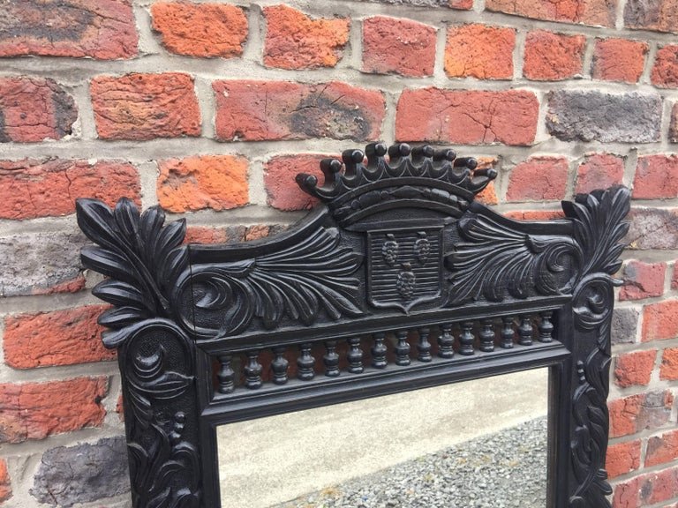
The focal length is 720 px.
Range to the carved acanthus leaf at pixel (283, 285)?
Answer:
857 mm
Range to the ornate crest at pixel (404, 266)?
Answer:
908 mm
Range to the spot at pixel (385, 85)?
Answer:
926 mm
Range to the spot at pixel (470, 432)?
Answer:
1022 mm
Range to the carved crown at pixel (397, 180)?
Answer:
884 mm
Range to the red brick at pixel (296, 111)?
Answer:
887 mm
